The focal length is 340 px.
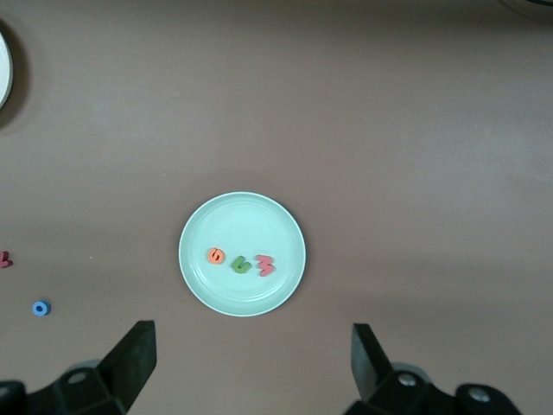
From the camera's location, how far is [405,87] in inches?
20.22

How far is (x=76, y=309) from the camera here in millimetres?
564

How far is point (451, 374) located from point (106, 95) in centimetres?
72.5

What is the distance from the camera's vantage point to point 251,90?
521mm

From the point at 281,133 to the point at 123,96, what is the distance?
257 millimetres

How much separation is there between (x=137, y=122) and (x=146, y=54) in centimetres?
10.7

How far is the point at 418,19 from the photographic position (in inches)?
19.85

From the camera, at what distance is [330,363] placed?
55.8 centimetres

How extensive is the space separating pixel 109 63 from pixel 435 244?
23.38 inches

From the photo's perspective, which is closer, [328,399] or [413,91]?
[413,91]

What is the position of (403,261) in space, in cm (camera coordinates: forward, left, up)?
(53.8, -20.1, -8.5)

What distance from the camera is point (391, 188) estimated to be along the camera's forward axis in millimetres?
528

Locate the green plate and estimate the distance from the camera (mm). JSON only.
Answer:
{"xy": [243, 220], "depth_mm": 534}

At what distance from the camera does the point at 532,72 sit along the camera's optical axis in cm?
50.6

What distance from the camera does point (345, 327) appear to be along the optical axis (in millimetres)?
551

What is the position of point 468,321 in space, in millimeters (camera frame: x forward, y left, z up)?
(543, -312, -184)
